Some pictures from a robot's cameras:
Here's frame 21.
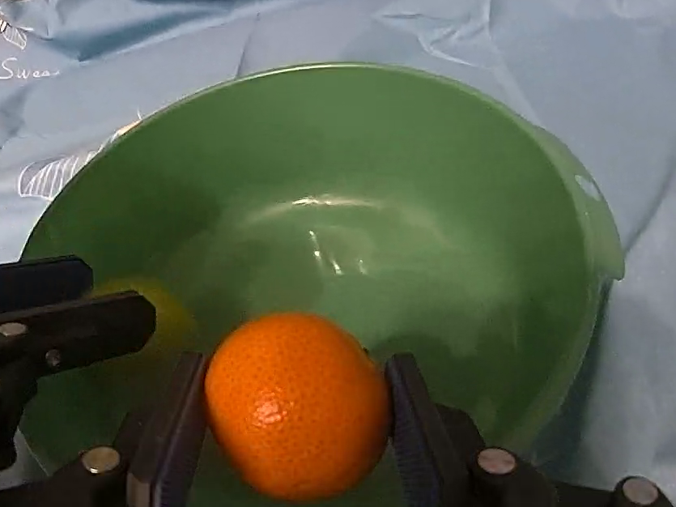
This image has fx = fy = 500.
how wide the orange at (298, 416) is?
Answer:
That'd be about 1.5 inches.
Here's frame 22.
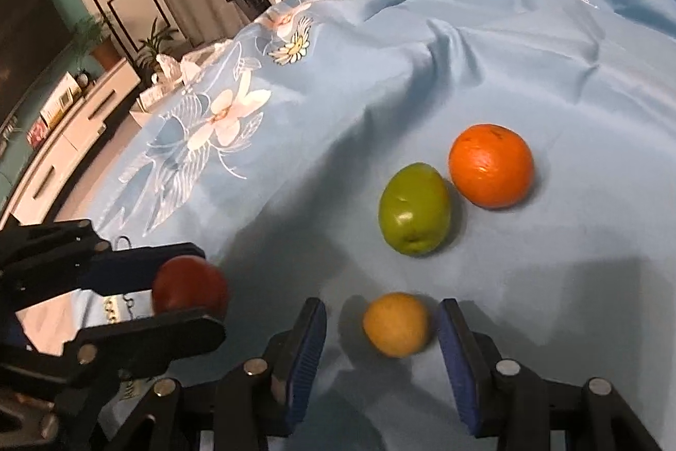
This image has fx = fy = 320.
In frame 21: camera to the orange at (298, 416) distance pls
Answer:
The camera is 3.7 inches from the orange at (298, 416).
